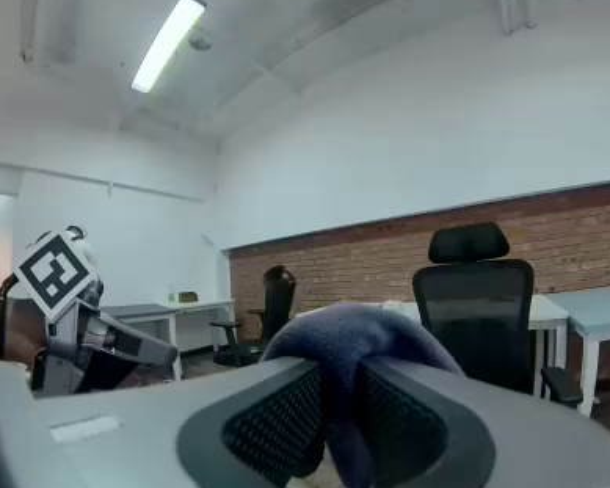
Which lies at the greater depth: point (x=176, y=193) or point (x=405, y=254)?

Point (x=176, y=193).

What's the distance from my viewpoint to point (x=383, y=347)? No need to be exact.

Around 10 cm.

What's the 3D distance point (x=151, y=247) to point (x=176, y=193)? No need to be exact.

Around 77 cm.

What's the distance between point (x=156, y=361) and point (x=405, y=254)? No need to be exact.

Around 175 cm.

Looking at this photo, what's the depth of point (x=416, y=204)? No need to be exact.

Around 156 cm.

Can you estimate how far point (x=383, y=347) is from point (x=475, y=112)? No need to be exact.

Around 190 cm.

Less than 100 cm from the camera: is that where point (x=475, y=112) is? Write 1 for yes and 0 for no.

0

